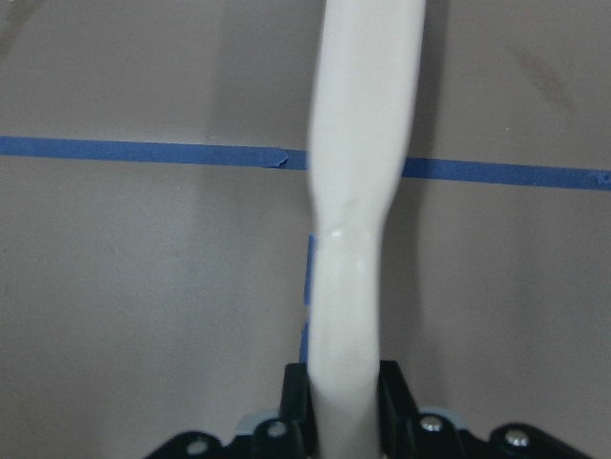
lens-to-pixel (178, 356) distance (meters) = 0.218
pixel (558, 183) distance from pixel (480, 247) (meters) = 0.050
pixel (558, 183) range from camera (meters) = 0.218
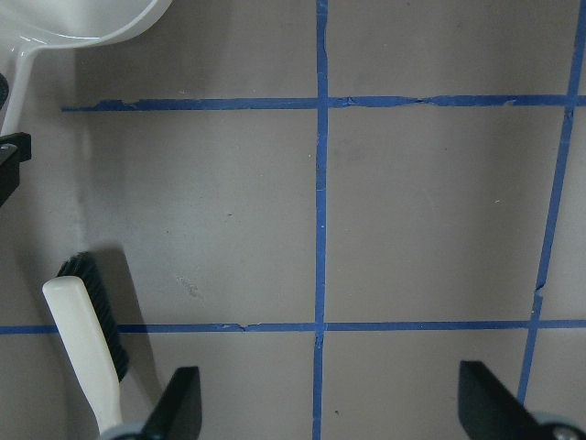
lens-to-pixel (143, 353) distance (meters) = 0.482
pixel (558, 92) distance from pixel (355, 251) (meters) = 0.247
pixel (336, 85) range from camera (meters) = 0.402
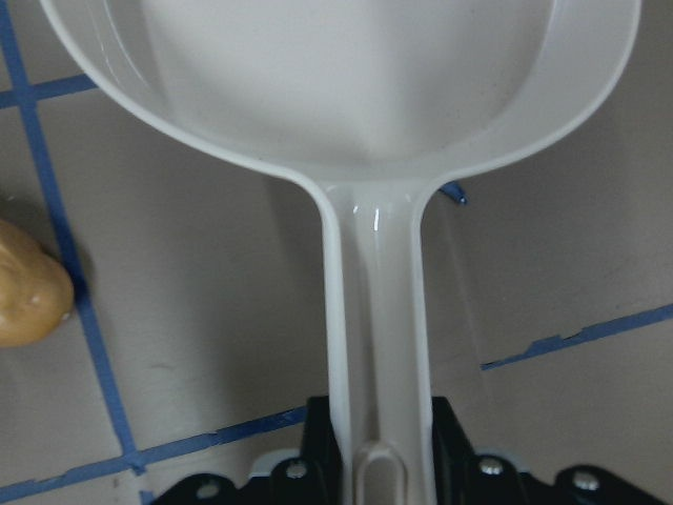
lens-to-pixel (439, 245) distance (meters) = 0.327
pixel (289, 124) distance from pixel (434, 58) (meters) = 0.070
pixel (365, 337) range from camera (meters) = 0.143
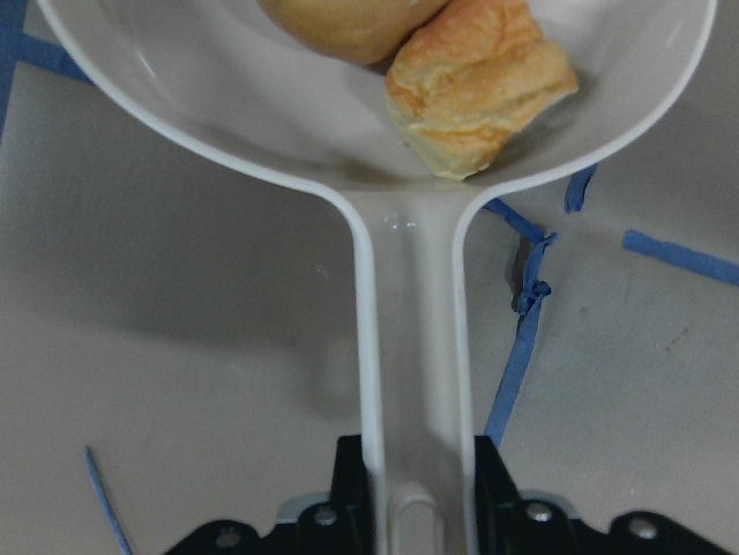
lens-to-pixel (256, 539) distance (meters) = 0.108
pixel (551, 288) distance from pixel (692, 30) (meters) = 0.115
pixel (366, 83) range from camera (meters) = 0.203
